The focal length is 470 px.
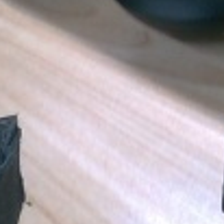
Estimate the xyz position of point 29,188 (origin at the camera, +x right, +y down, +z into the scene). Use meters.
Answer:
(-0.036, 0.033, 0.200)

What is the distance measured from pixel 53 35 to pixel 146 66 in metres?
0.061

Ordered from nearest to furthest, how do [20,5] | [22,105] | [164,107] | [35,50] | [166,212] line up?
[166,212]
[164,107]
[22,105]
[35,50]
[20,5]

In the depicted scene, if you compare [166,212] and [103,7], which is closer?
[166,212]

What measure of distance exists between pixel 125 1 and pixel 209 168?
8.2 centimetres

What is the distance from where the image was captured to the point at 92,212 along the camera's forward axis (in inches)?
7.33

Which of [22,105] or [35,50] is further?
[35,50]

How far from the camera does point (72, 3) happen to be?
0.272 meters

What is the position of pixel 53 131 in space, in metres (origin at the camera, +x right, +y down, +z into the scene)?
(-0.027, 0.009, 0.216)

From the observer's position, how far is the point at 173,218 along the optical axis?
0.176m

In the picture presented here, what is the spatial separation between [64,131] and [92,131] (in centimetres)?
1.4

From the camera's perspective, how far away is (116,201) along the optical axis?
186 mm

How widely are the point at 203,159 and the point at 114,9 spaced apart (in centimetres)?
10.8

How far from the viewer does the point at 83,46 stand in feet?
0.809

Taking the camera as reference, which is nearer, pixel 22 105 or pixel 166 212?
pixel 166 212

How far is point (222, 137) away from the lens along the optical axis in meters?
0.193

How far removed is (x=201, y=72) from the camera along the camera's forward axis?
217 mm

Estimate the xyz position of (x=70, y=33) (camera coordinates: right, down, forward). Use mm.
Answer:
(-23, -42, 256)

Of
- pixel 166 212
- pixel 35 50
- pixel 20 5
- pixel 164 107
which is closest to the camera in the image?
pixel 166 212

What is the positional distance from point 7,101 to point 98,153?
0.062 m

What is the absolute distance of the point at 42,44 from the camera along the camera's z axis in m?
0.256

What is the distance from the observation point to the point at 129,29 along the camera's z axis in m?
0.246

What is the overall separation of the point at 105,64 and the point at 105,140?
0.046 metres
